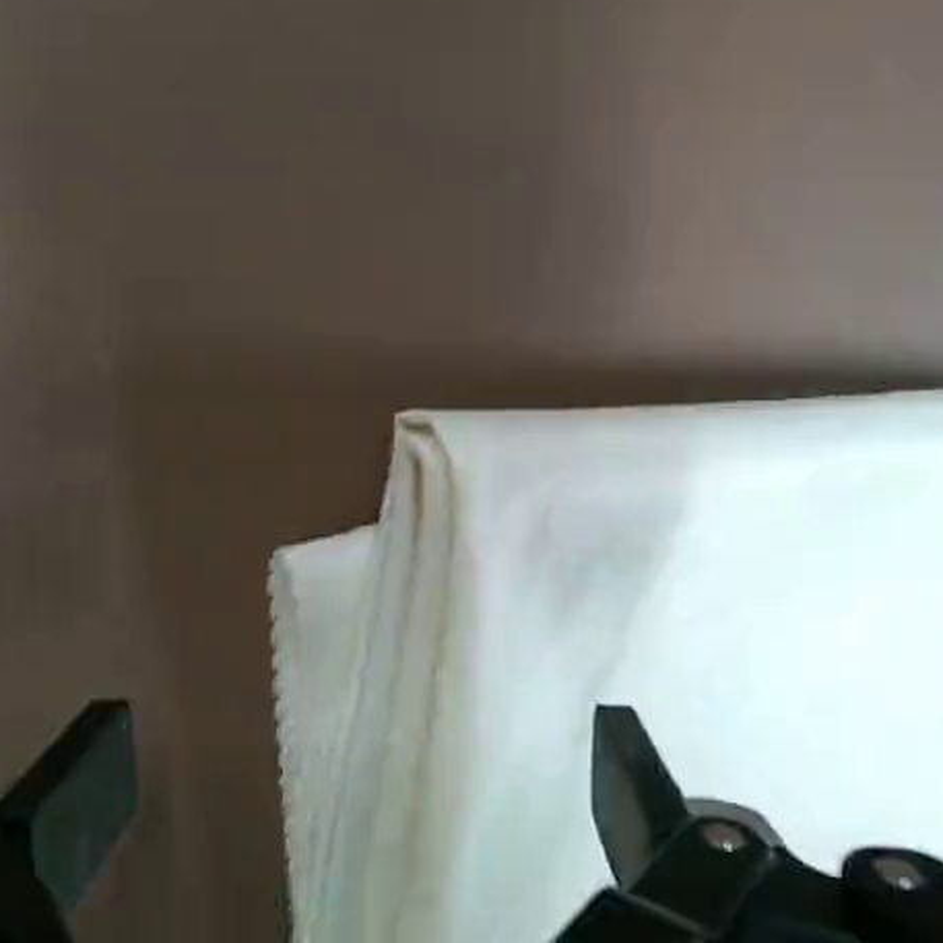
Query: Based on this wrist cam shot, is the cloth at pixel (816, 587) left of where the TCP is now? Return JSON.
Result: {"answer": false}
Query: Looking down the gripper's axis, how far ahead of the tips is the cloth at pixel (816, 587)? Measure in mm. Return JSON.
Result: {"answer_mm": 95}
